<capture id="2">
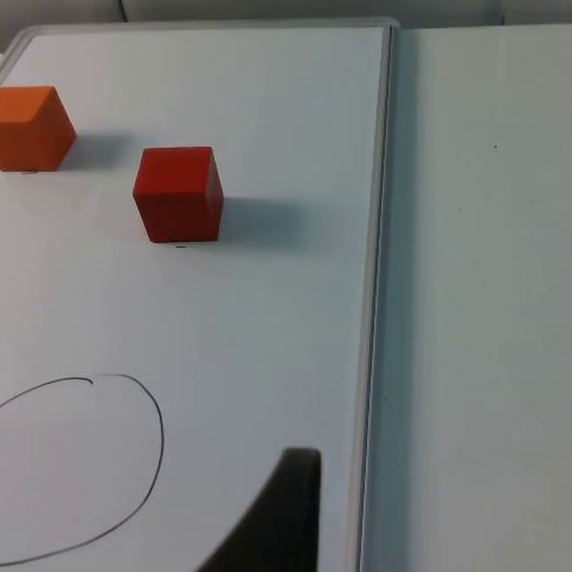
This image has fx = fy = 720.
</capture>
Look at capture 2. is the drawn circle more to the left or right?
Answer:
Left
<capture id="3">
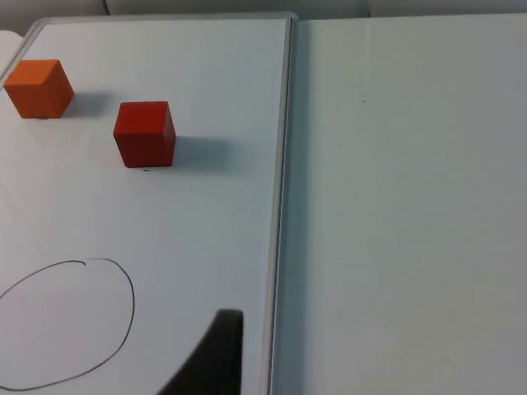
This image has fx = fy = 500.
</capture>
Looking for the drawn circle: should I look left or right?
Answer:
Left
